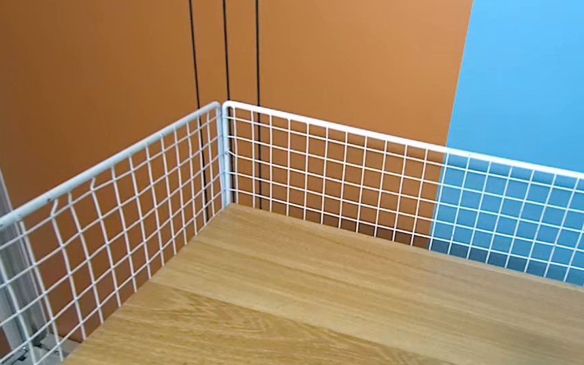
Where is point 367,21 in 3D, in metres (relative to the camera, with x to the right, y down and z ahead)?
(0.072, -0.137, 0.427)

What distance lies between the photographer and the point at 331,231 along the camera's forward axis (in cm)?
31.4

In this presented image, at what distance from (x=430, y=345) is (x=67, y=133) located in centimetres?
55.5

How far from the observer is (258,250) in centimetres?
29.3

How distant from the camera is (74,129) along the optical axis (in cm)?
63.1

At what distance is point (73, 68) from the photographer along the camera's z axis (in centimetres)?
59.2

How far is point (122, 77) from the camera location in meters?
0.57

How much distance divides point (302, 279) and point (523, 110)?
26.6 cm

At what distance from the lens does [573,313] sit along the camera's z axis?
243 millimetres

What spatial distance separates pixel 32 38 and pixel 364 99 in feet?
1.30

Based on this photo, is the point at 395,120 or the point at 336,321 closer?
the point at 336,321

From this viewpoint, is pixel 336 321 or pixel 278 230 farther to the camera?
pixel 278 230

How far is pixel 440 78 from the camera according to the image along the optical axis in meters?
0.42

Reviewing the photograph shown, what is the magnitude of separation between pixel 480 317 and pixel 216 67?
14.70 inches

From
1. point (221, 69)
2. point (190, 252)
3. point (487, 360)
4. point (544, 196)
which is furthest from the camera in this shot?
point (221, 69)

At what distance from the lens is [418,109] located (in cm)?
43.6

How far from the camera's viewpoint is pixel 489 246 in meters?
0.46

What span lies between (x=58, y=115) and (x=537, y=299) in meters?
0.59

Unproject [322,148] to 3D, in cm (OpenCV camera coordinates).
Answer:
(3.6, -3.3, 49.6)

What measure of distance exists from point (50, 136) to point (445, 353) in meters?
0.59

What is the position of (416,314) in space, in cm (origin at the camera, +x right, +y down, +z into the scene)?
(6.9, 6.9, 24.2)

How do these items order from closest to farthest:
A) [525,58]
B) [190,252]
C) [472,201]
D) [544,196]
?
[190,252] → [525,58] → [544,196] → [472,201]

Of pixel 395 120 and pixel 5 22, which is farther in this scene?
pixel 5 22
